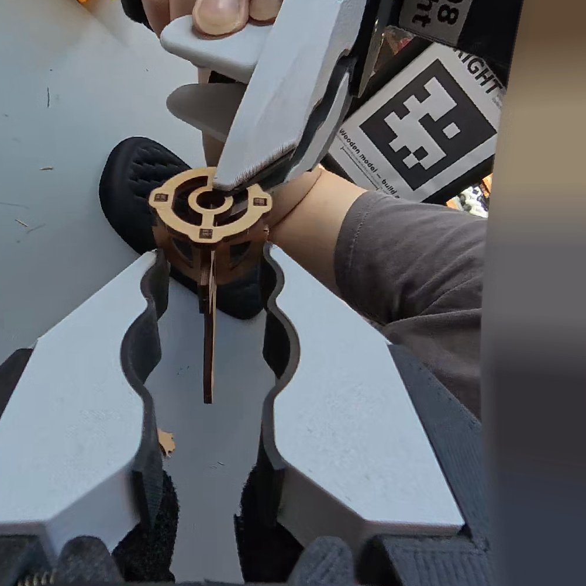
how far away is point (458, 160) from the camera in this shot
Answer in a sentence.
Seen from the camera, point (458, 160) lies at a depth of 33 in.

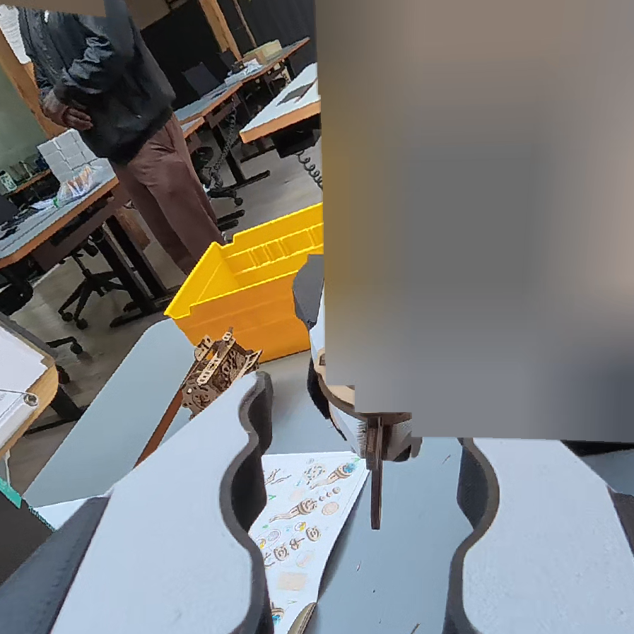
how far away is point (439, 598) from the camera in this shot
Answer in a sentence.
Seen from the camera, point (439, 598) lies at a depth of 13 in.

